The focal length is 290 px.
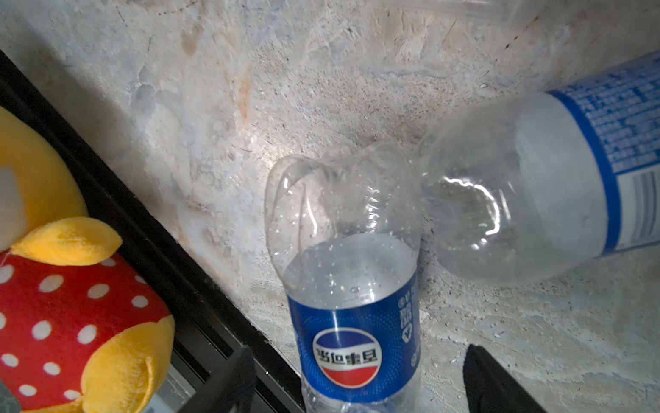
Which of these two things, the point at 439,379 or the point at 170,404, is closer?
the point at 439,379

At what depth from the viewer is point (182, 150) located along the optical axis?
18.1 centimetres

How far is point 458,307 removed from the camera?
148mm

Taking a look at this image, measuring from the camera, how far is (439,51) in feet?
0.41

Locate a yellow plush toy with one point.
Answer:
(50, 302)

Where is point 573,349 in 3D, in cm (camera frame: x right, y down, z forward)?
(12.3, 6.7, 13.4)

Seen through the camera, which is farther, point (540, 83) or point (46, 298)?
point (46, 298)

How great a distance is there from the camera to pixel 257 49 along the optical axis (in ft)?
0.50

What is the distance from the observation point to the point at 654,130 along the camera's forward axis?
66mm

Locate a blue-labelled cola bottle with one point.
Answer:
(353, 302)

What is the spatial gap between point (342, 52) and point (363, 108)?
27 mm

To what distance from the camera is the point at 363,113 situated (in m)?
0.14

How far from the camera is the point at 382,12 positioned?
0.13m

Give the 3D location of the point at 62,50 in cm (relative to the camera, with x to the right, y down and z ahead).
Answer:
(-16.4, -9.0, 19.2)

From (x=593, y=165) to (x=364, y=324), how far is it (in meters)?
0.08

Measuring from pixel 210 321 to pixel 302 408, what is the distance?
0.08 metres

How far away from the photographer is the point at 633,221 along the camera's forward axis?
7.0cm

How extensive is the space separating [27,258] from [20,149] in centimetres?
5.2

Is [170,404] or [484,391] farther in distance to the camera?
[170,404]
